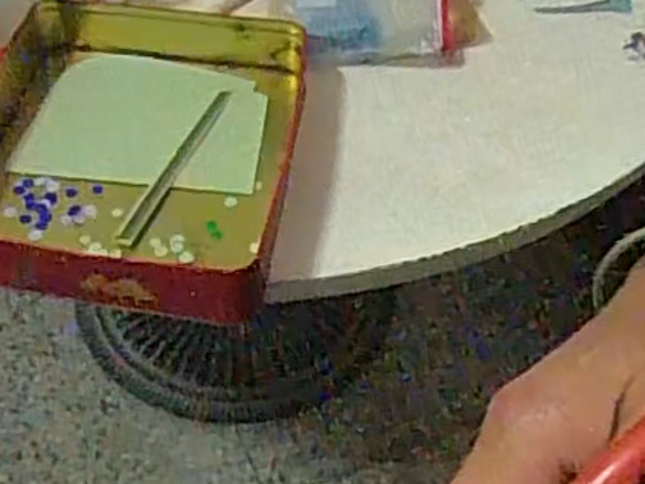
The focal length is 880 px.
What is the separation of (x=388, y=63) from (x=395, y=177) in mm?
125

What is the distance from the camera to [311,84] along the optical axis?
2.392ft

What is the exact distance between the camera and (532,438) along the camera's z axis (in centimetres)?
25.1

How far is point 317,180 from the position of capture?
0.673 m

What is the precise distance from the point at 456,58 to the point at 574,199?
0.169 metres

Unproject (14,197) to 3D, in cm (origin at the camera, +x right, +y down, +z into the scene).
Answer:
(-23.0, -3.3, 63.8)

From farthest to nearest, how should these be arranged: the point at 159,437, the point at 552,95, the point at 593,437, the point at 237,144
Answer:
the point at 159,437 → the point at 552,95 → the point at 237,144 → the point at 593,437

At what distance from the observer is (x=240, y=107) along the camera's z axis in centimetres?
71.5

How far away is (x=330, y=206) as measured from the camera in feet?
2.153

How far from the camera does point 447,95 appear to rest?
0.752 metres

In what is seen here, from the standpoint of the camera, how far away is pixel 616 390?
0.808ft

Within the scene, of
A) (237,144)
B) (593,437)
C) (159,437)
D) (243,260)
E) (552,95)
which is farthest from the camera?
(159,437)

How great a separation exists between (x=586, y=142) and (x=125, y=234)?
366 millimetres

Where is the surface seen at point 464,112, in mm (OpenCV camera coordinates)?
(115, -108, 742)

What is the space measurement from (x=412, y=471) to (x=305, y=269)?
2.534 ft

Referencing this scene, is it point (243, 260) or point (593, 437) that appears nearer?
point (593, 437)

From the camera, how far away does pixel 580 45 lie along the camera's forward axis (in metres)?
0.793

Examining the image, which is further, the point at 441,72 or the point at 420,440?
the point at 420,440

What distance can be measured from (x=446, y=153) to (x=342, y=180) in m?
0.091

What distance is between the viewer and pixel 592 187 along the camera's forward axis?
26.94 inches

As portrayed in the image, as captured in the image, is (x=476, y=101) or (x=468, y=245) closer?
(x=468, y=245)

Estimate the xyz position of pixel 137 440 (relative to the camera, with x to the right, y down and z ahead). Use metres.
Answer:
(-0.274, 0.293, 1.305)

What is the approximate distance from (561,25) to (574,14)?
0.057 ft
